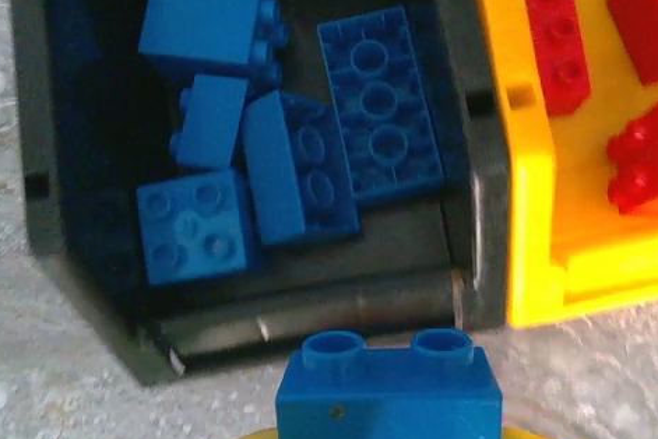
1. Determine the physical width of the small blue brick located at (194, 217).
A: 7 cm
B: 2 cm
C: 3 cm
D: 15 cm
C
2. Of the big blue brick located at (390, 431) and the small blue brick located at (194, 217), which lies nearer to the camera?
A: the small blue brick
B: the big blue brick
B
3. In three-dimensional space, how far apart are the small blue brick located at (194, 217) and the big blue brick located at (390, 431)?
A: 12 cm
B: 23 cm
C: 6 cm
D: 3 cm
A
